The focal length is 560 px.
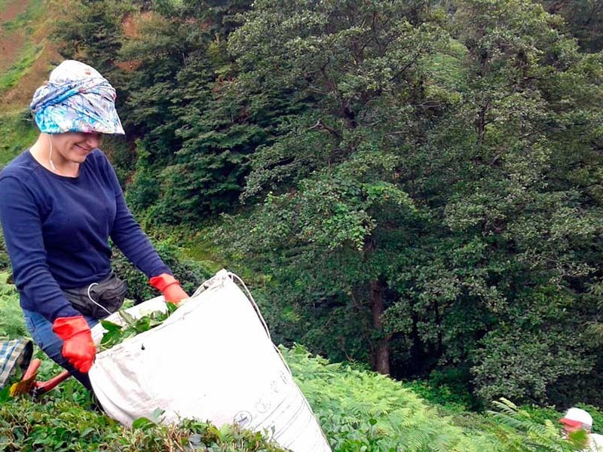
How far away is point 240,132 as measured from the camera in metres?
20.5

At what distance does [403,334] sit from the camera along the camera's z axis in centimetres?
1398

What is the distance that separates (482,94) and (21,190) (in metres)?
11.3

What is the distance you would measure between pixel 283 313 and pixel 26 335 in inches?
384

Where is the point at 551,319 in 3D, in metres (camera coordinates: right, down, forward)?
(5.08, 1.89, 11.34)

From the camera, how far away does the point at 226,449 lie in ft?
6.08

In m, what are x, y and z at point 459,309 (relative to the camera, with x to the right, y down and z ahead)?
(3.35, 1.77, 11.82)

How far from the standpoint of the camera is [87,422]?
82.0 inches

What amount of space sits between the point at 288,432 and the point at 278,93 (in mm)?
16631

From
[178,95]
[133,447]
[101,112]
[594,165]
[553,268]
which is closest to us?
[133,447]

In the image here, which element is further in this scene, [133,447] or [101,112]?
[101,112]

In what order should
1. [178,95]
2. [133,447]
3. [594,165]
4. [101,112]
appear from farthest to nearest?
[178,95], [594,165], [101,112], [133,447]

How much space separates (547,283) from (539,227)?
130 cm

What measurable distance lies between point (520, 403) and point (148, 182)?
17.4 metres

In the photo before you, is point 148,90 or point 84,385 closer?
point 84,385

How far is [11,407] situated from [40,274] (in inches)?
22.3

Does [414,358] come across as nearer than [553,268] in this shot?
No

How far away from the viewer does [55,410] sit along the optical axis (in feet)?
7.58

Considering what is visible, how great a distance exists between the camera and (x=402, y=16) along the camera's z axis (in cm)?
1190

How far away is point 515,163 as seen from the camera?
35.8 ft

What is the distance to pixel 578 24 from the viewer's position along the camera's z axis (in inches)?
779

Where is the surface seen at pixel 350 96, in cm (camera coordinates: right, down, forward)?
(101, -268, 1153)

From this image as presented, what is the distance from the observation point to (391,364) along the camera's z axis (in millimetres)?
14163
